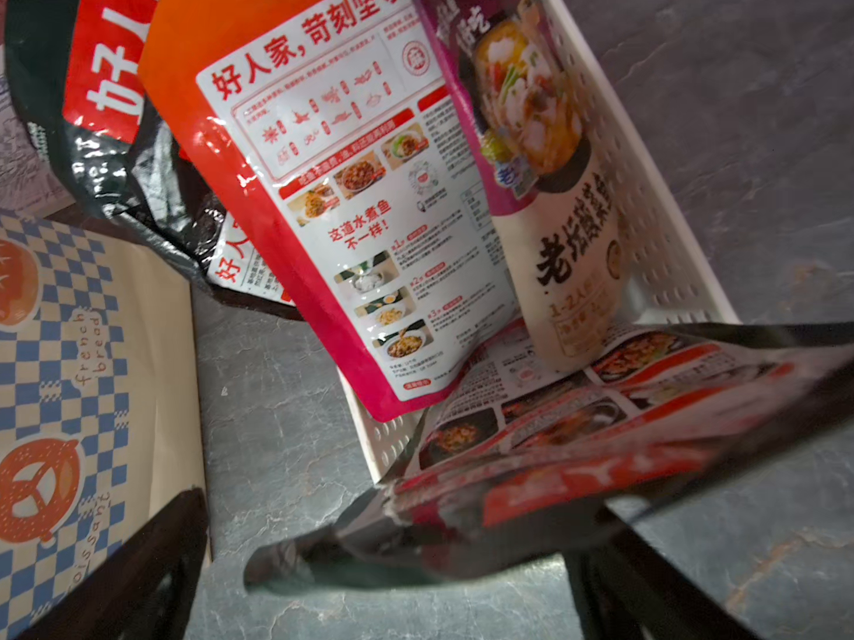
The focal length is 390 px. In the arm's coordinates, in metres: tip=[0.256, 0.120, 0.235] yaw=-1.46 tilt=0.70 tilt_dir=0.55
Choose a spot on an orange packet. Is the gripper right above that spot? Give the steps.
Orange packet: at (327, 189)
Spot straight below the gripper: (453, 434)
Error right in the image ≈ -0.053 m
Error up in the image ≈ 0.112 m
Image right, in the arm's axes = (cos(yaw), sin(yaw)) = (cos(-1.46), sin(-1.46)) = (0.111, -0.994)
Image up, in the arm's axes = (-sin(yaw), cos(yaw)) = (0.994, 0.111)
Move = error right × image right + error up × image up = -0.053 × (0.111, -0.994) + 0.112 × (0.994, 0.111) = (0.105, 0.065) m
Target = tip + move = (0.256, 0.120) + (0.105, 0.065) = (0.361, 0.185) m
Distance to move = √(0.105² + 0.065²) = 0.123 m
Lined up (within 0.02 m)? 0.123 ≥ 0.02, so no
